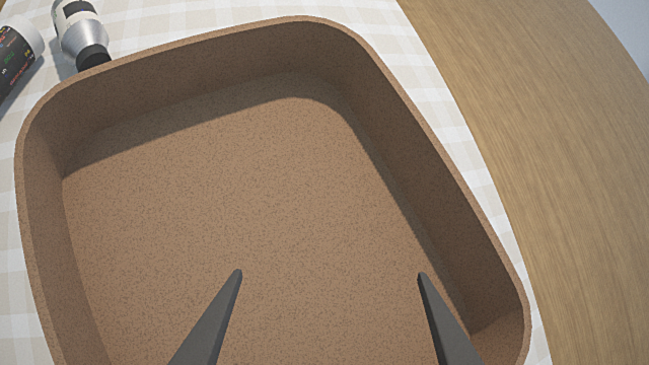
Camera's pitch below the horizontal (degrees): 62°
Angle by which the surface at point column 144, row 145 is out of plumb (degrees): 90°
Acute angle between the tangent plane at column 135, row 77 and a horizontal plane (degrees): 90°
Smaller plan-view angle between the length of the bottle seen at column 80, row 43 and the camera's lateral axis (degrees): 49°
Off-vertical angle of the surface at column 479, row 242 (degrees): 0°
